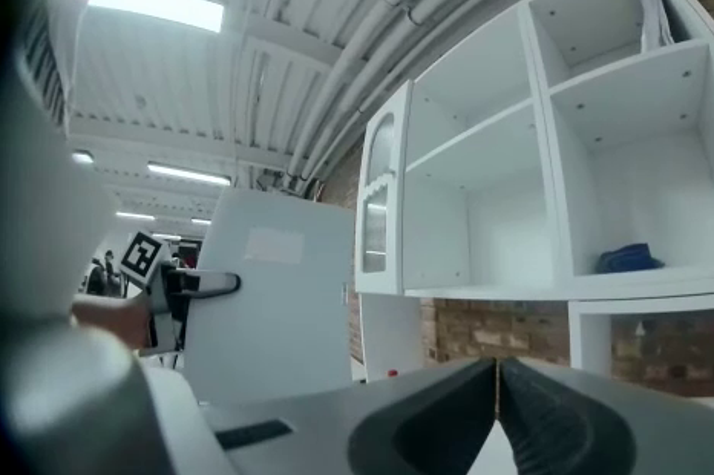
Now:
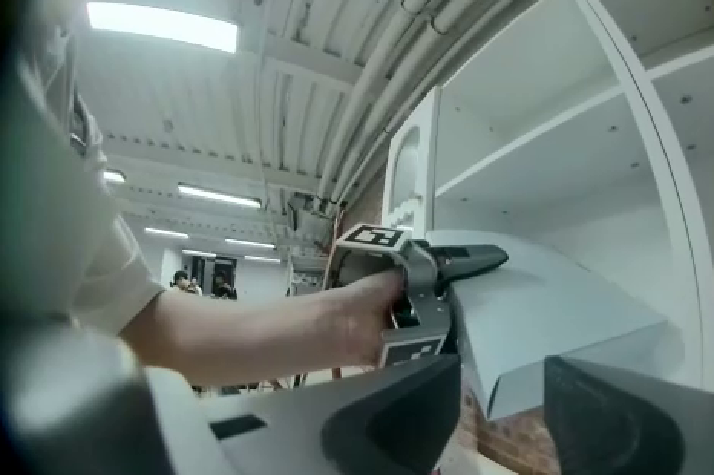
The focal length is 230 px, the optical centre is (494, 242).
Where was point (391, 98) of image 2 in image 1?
[366, 80]
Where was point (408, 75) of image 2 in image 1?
[384, 60]
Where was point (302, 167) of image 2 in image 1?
[273, 144]
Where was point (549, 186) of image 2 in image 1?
[493, 166]
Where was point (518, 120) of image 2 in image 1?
[478, 110]
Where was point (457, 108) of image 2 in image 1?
[426, 98]
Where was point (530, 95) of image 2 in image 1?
[488, 91]
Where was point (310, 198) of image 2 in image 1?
[279, 175]
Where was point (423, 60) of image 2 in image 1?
[399, 47]
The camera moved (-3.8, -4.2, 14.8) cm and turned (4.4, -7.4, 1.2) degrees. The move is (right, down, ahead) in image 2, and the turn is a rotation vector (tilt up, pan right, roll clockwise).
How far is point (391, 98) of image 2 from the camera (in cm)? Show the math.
Match in image 1: (366, 80)
Lens distortion: too large to triangulate
Depth ~ 121.1 cm
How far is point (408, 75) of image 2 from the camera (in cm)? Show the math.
Match in image 1: (384, 60)
Lens distortion: too large to triangulate
Depth ~ 106.7 cm
